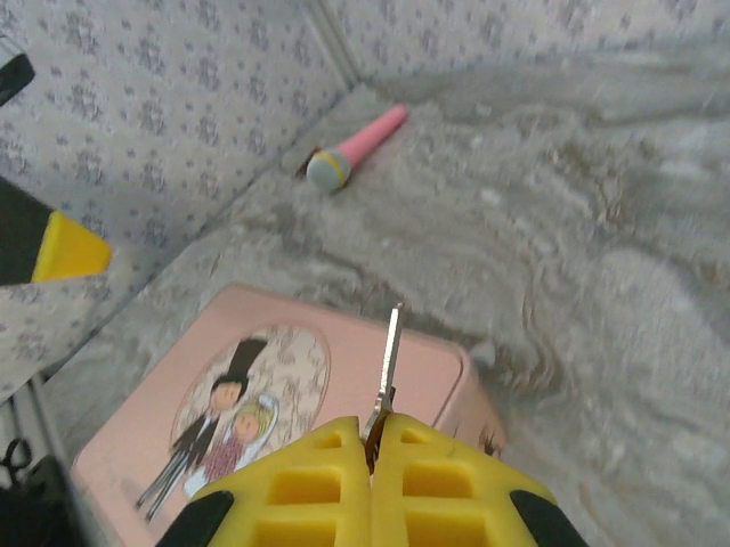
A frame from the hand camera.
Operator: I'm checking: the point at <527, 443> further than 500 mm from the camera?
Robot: No.
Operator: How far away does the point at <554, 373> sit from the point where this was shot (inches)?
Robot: Roughly 11.4 in from the viewpoint.
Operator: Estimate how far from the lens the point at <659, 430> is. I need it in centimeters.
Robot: 24.0 cm, roughly.
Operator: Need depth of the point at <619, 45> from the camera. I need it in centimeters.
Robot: Approximately 52.5 cm.
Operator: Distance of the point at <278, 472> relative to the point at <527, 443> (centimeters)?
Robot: Just about 23.7 cm.
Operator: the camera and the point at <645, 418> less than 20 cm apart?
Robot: No.
